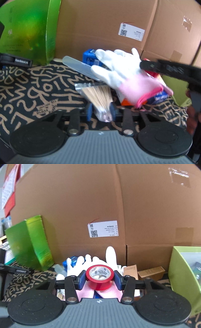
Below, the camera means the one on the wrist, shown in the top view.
[request] Which is at less depth: the surface at (157, 142) or the surface at (43, 20)?
[reply] surface at (157, 142)
[request] quick check: the surface at (168, 39) or the patterned cloth at (37, 88) closer to cam?
[reply] patterned cloth at (37, 88)
[request] Is the glove at (120, 73) set back farther from the camera than the surface at (71, 71)?
[reply] no
[request] What's the depth to the surface at (59, 103) in inches? Number only.
[reply] 6.1
[request] distance camera the surface at (38, 66)
In inches, please. Number only.
[reply] 8.7
[request] depth of the surface at (143, 39)
In inches, please. Number only.
[reply] 10.0
